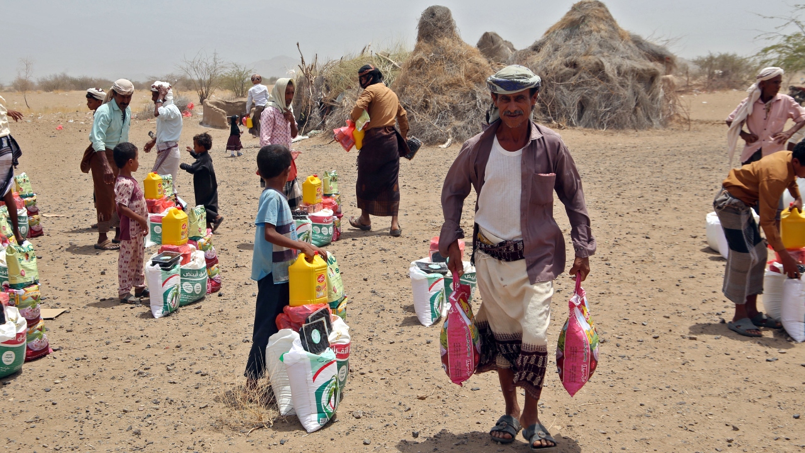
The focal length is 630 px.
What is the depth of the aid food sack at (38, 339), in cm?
442.2
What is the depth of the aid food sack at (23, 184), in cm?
795.3
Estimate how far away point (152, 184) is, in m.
7.20
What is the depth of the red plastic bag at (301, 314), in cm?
351.2
